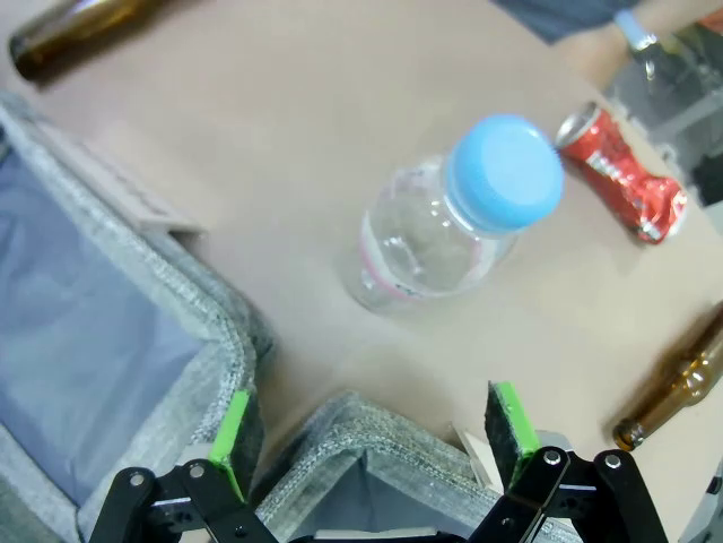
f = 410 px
1. What's the camera's distance to point (x=310, y=24)?
Point (x=310, y=24) sits about 28.7 cm away.
2. What depth would a depth sensor at the camera report for the red can @ (x=623, y=171)?
It's 26.2 cm away.
3. is point (x=250, y=31) more distant from the lens than point (x=589, y=63)
no
4. In this picture, how far from the camera is point (x=288, y=282)?
Roughly 25.4 cm.
